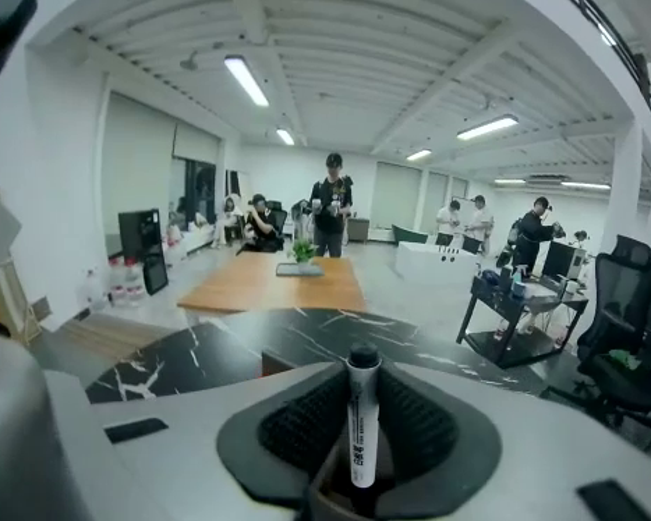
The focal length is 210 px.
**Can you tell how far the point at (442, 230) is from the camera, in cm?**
Maybe 420 cm.

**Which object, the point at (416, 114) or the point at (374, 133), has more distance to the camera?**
The more distant is the point at (374, 133).

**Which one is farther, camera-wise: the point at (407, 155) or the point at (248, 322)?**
My answer is the point at (407, 155).

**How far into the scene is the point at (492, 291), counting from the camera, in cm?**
About 117 cm from the camera.

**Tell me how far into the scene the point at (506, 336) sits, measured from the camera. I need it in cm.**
101 cm from the camera.

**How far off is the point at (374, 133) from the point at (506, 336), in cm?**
Around 482 cm.

